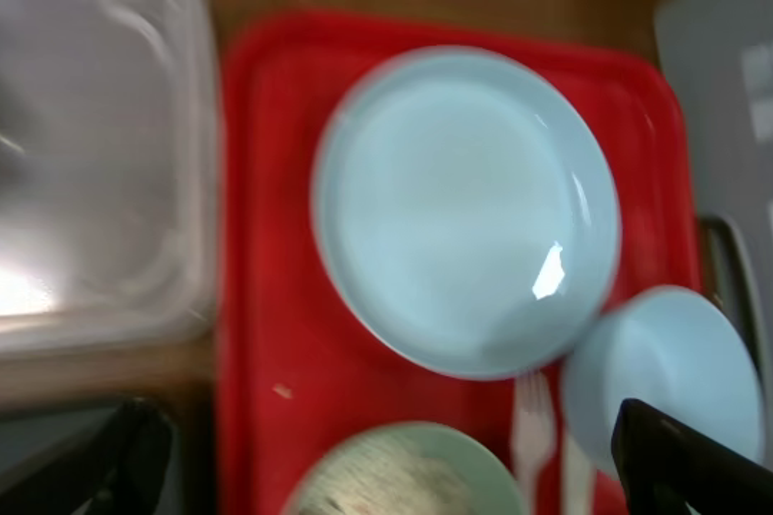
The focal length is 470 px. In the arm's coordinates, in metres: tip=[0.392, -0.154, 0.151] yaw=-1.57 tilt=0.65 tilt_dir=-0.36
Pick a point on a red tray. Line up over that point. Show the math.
Red tray: pixel (315, 384)
Where the gripper would land: (310, 364)
Offset right in the image ≈ 0.004 m
Offset up in the image ≈ -0.010 m
Image right, in the arm's axes = (cos(yaw), sin(yaw)) = (cos(-1.57), sin(-1.57)) = (0.001, -1.000)
Image up, in the arm's axes = (-sin(yaw), cos(yaw)) = (1.000, 0.001)
Move = offset right × image right + offset up × image up = 0.004 × (0.001, -1.000) + (-0.010) × (1.000, 0.001) = (-0.010, -0.004) m
Goal = tip + move = (0.392, -0.154) + (-0.010, -0.004) = (0.382, -0.158) m
Distance to move = √((-0.010)² + (-0.004)²) = 0.011 m
Lined up before the move (within 0.02 m)? 0.011 < 0.02, so yes
